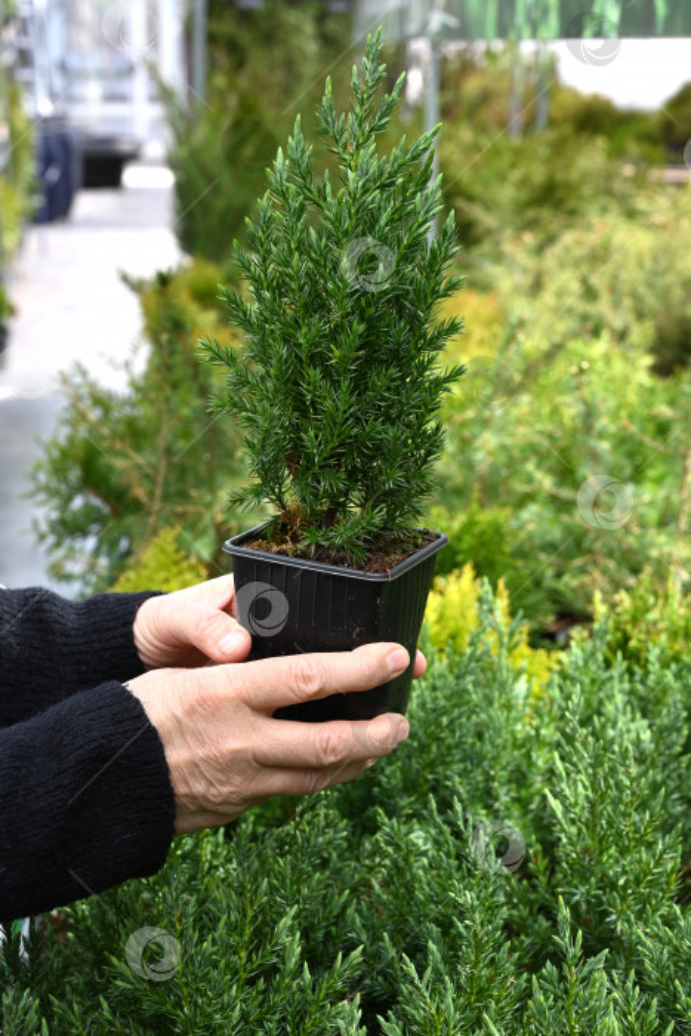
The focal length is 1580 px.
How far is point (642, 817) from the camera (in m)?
1.019
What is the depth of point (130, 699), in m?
0.891
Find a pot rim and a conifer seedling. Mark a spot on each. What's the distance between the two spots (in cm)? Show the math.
Pot rim: at (324, 567), depth ~ 85.6 cm
Conifer seedling: at (344, 392), depth ~ 84.5 cm
Offset across the image ~ 9.4 cm
Depth offset = 85.6 - 84.5 = 1.1 cm
Distance = sqrt(offset across the image**2 + depth offset**2) = sqrt(9.4**2 + 1.1**2) = 9.5 cm
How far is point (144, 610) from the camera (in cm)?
103.4
